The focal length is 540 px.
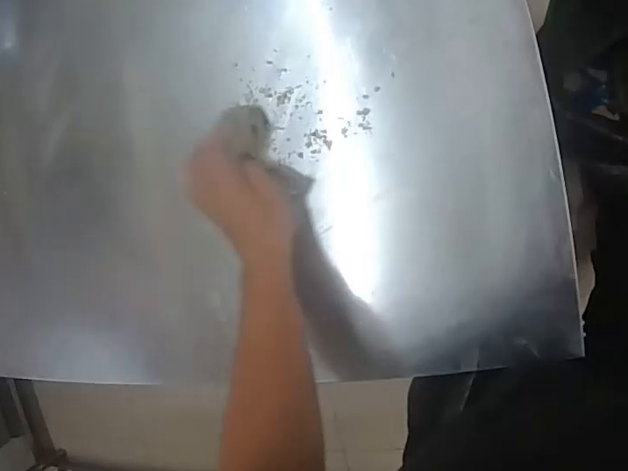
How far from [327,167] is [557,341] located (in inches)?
11.52

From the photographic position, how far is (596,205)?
112.5 cm

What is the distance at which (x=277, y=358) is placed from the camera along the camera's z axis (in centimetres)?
48.0

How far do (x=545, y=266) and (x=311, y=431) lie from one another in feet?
0.869

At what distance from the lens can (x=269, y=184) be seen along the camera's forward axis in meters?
0.551

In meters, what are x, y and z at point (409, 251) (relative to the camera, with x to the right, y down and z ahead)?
(0.095, 0.017, 0.533)

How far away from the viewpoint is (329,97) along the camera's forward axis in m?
0.539

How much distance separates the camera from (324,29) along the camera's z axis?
1.750 feet

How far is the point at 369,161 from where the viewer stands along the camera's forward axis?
53.4cm

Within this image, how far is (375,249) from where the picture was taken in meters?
0.548

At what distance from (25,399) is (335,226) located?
6.764 ft

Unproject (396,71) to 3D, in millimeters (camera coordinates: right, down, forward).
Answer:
(79, -160, 505)

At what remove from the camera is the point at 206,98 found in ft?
1.965

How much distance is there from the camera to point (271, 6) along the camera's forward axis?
0.556 metres

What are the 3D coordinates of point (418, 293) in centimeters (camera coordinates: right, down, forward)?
(10.5, 5.9, 53.7)
